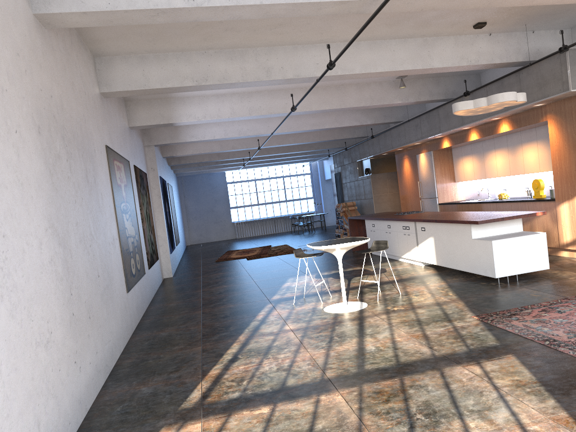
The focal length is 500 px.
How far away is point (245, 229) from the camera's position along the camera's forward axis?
26.3m

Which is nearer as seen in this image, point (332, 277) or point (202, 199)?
point (332, 277)

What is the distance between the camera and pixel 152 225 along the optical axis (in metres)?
11.8

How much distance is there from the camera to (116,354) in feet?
19.2

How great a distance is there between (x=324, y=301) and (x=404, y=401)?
3.98 metres

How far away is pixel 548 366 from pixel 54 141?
4635mm

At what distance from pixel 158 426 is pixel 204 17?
372 cm

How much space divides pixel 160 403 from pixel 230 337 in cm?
194

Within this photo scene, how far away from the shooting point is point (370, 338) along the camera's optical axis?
5431 millimetres

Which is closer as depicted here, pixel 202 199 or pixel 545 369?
pixel 545 369

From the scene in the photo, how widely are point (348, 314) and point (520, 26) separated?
5.59 meters

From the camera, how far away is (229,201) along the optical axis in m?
26.3

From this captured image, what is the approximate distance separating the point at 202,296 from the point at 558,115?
7.13 metres

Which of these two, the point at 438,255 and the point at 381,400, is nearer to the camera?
the point at 381,400

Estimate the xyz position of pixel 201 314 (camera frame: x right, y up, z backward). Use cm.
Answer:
(-170, -138, -782)

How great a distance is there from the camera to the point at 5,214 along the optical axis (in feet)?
10.2

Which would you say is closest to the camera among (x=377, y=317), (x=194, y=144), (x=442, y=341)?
(x=442, y=341)

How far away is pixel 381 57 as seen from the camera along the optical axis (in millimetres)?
7988

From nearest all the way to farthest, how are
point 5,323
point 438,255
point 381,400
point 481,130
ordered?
point 5,323, point 381,400, point 438,255, point 481,130

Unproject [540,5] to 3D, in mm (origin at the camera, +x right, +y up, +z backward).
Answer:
(3387, 3234, -7289)

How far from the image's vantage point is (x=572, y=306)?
5.65m

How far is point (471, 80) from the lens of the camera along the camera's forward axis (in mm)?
11502

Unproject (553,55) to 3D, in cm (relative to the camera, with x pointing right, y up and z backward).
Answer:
(380, 266, -777)
